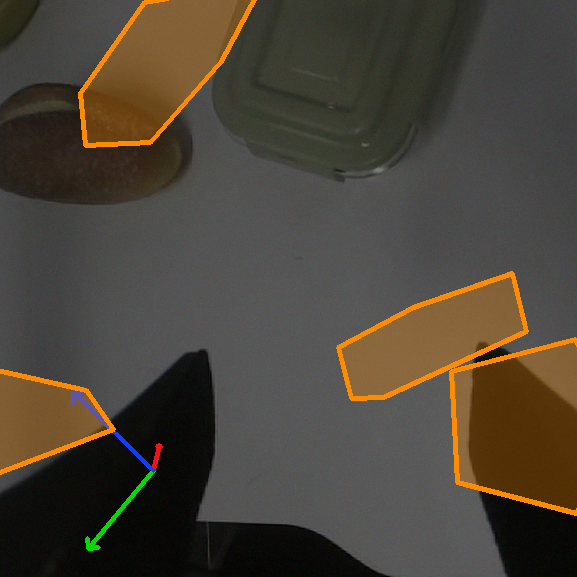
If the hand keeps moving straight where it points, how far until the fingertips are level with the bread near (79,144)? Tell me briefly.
About 20.2 cm.
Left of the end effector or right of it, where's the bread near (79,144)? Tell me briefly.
The bread near (79,144)? left.
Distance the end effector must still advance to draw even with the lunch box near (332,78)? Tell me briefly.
Roughly 16.9 cm ahead of the tips.
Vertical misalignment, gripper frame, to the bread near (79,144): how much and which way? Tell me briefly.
Approximately 0.5 cm up.
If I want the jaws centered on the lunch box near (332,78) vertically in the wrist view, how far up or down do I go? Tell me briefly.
I'd say 4.1 cm up.
